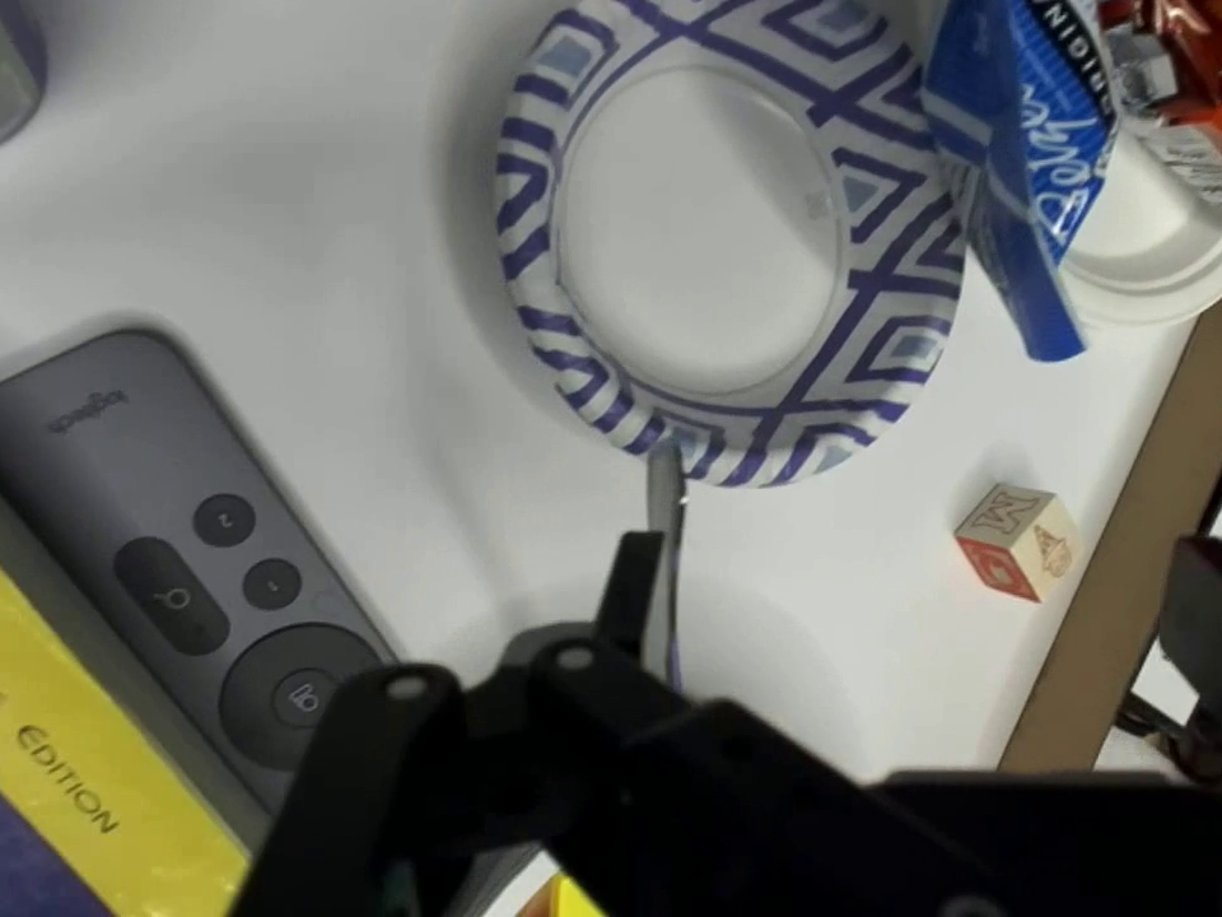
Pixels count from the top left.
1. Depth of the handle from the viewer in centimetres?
18.1
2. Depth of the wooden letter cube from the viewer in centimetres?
33.2
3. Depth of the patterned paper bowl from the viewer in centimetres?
26.8
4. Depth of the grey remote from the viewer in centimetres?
22.1
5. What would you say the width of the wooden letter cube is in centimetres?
4.1
